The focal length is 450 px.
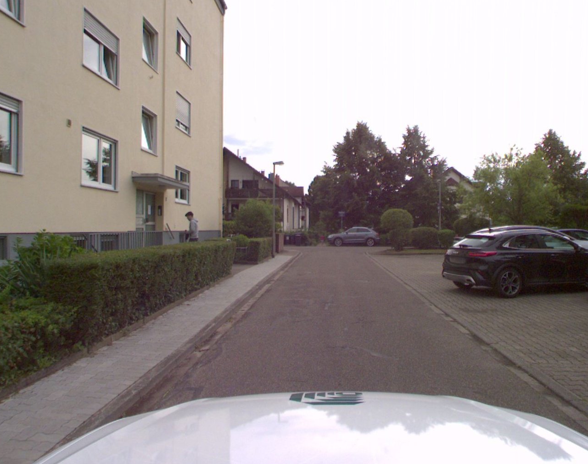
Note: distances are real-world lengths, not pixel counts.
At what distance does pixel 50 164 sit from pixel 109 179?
2.90m

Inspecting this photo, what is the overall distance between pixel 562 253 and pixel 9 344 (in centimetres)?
1023

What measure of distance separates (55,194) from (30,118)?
1580 mm

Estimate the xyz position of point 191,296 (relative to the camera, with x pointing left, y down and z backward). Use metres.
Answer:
(2.02, 1.28, -9.11)

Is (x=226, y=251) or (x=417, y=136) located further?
(x=417, y=136)

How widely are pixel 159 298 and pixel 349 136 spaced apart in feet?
117

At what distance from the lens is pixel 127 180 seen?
12.9 metres

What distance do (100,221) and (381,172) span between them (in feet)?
112

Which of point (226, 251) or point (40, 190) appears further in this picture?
point (226, 251)

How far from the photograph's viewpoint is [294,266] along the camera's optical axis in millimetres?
17892

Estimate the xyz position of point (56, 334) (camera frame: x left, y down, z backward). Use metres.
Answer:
(2.45, 1.04, -4.80)

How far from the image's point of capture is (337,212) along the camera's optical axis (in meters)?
43.4

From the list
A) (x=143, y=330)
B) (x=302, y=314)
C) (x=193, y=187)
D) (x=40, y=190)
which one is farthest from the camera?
(x=193, y=187)

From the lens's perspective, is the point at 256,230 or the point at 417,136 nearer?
the point at 256,230

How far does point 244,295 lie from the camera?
32.1 feet

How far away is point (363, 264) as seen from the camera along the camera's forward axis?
716 inches

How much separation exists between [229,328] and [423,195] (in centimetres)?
3275

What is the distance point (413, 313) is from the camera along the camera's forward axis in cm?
774

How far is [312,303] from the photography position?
8789 millimetres

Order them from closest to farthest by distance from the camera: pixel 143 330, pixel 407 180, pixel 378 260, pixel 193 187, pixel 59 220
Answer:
1. pixel 143 330
2. pixel 59 220
3. pixel 193 187
4. pixel 378 260
5. pixel 407 180

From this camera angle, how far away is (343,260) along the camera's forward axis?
19.8 meters

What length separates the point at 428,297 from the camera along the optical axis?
9.52 meters

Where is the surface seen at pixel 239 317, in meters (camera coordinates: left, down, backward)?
(0.93, 1.49, -7.92)
